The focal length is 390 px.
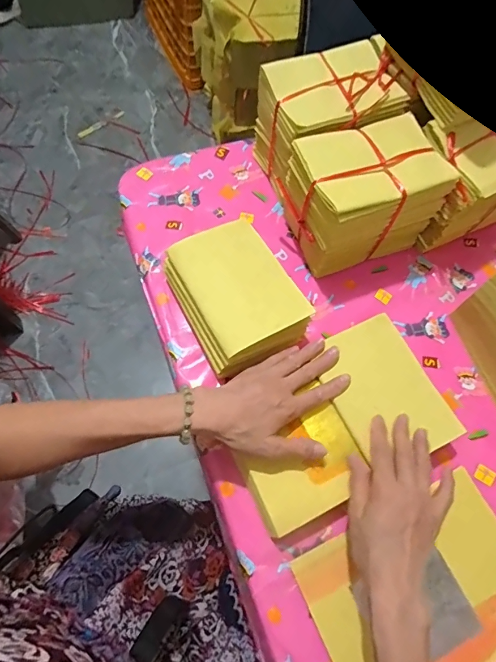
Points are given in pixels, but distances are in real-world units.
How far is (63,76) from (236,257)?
166.6 centimetres

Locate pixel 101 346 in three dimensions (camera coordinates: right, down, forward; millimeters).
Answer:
(-474, 48, 1266)

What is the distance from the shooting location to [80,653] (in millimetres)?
275

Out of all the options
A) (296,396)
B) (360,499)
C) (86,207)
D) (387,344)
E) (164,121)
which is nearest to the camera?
(360,499)

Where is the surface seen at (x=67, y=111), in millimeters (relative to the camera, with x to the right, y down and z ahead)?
(-726, -879, 1577)

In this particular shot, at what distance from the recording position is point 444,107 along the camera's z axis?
0.484 metres

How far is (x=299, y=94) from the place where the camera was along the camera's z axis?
19.80 inches

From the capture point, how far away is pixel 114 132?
157.3 cm

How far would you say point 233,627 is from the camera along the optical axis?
0.548 m

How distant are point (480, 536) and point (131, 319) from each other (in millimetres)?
1100

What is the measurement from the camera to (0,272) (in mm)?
1323

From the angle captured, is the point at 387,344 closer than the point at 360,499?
No

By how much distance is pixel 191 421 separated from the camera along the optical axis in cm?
35.8

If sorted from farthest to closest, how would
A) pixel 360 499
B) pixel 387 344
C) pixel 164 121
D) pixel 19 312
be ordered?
pixel 164 121, pixel 19 312, pixel 387 344, pixel 360 499

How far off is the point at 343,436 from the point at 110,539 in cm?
31.9

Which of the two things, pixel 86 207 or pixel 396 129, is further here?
pixel 86 207

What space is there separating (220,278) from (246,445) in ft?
0.666

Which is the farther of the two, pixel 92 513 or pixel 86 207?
pixel 86 207

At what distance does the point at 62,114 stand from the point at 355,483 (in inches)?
69.82

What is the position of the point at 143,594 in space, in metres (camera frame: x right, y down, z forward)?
(-0.123, 0.309, 0.461)

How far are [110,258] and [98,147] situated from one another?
0.514 meters

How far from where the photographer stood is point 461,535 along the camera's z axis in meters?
0.431

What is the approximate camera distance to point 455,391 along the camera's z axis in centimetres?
49.8
